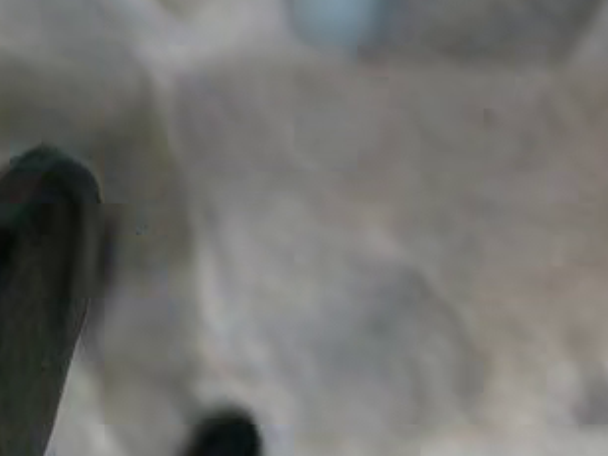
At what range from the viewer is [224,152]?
0.694 m

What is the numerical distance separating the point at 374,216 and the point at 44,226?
0.629 meters

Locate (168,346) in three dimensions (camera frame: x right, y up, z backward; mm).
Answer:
(-112, -96, -679)

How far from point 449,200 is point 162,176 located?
25.1 centimetres

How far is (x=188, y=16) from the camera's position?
0.699 metres

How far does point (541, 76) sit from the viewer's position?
74.7 centimetres

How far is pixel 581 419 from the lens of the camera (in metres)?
0.714

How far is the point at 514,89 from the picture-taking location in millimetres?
737

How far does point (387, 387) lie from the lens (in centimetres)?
69.6

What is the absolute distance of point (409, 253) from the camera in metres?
0.705

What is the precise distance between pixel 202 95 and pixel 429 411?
33.1cm

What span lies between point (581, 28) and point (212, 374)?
0.476 m

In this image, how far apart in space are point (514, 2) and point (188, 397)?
1.530 ft

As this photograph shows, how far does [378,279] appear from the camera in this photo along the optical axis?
701 mm

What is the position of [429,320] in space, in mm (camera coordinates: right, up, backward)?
(107, -78, -703)

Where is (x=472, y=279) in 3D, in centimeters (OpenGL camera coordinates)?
(14.6, -4.3, -71.0)

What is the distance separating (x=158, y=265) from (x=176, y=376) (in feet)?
0.300

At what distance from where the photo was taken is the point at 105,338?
0.674 metres
